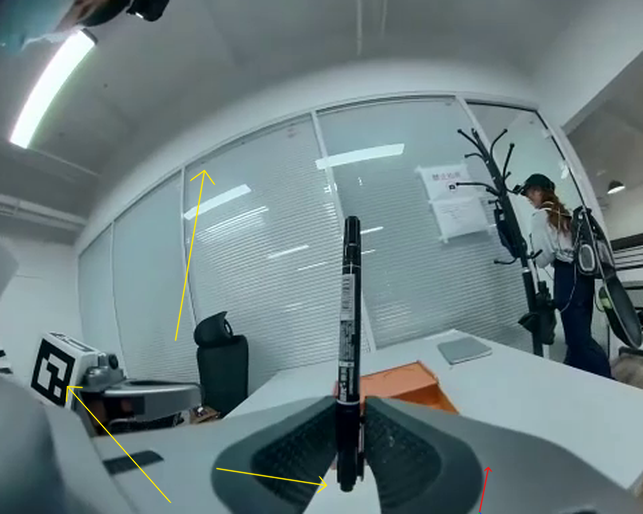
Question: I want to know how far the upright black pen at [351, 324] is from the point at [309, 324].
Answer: 106.3 centimeters.

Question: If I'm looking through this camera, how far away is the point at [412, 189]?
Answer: 115.4 centimeters.

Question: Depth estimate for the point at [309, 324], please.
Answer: 110.6 centimeters.

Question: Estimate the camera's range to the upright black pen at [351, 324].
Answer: 10.4 centimeters.

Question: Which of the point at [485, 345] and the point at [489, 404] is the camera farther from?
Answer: The point at [485, 345].

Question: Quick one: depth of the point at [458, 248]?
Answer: 102.5 centimeters.

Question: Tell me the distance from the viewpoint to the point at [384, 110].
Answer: 132.7 centimeters.

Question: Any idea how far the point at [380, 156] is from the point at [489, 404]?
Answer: 137.4 centimeters.

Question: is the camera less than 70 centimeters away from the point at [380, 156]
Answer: No.

